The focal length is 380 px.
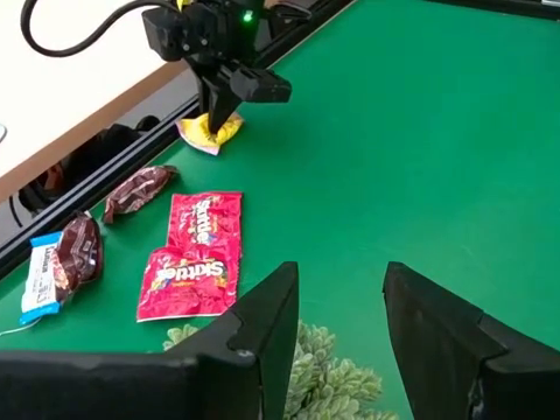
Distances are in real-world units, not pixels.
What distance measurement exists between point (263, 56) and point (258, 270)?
33.7cm

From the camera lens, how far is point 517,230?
1.009 feet

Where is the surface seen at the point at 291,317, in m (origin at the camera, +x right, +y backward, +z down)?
(0.003, -0.087, 0.025)

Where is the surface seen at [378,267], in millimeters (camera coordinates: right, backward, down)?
(82, -310, 48)

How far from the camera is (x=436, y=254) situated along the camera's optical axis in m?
0.307

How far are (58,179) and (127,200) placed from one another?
18.8cm

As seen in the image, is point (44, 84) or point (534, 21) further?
point (44, 84)

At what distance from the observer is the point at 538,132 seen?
37.2 centimetres

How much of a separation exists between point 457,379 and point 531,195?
1.096 ft

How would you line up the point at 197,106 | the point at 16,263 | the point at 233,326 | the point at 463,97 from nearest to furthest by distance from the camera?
the point at 233,326 → the point at 16,263 → the point at 463,97 → the point at 197,106

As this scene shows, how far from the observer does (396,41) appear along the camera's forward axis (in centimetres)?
52.3

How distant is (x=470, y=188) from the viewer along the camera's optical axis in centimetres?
34.3

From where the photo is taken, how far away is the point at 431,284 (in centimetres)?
8.4

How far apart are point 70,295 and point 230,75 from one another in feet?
0.834

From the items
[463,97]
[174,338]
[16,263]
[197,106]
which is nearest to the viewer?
[174,338]

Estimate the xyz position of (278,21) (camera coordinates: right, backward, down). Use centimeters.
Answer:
(-0.2, -60.2, -30.0)

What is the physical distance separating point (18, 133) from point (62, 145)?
69mm

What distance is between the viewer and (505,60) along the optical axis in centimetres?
45.6

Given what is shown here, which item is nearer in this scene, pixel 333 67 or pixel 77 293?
pixel 77 293

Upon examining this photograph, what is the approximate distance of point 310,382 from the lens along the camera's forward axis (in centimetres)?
15.3

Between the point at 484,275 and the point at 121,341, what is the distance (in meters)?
0.295

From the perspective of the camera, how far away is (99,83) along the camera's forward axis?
548mm
